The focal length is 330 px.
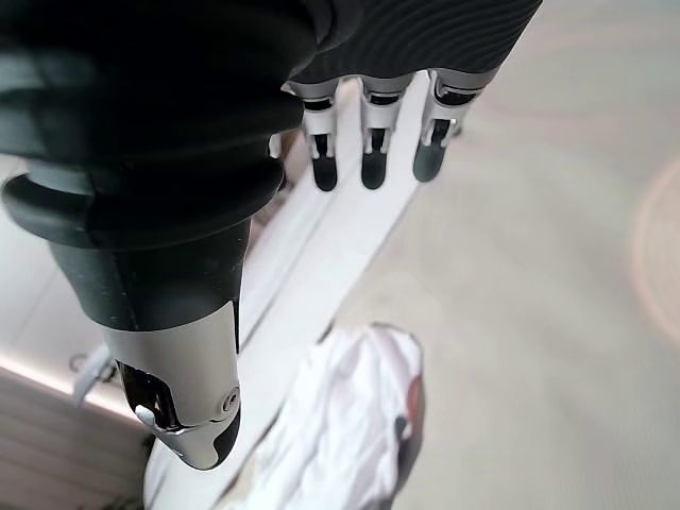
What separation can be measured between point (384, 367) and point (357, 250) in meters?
0.323

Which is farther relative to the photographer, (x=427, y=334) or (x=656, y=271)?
(x=427, y=334)

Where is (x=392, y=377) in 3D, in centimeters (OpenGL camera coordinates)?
(7.5, -11.7, -37.0)

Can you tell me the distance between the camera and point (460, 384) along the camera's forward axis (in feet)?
1.072

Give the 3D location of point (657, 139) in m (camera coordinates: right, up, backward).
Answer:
(0.315, 0.125, -0.314)

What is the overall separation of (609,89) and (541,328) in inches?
12.71

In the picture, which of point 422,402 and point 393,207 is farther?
point 393,207

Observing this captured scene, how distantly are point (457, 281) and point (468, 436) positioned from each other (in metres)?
0.177

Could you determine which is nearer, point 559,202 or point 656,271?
point 656,271

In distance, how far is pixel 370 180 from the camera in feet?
0.581

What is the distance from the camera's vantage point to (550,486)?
23.9 centimetres

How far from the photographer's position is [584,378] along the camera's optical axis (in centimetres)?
25.7

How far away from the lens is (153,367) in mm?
76

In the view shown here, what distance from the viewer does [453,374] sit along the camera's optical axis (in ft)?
1.113

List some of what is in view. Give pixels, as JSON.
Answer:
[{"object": "white garment", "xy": [340, 426]}]

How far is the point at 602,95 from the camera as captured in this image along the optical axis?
40.2cm

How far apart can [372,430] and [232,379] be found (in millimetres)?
293

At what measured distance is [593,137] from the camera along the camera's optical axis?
1.222 ft
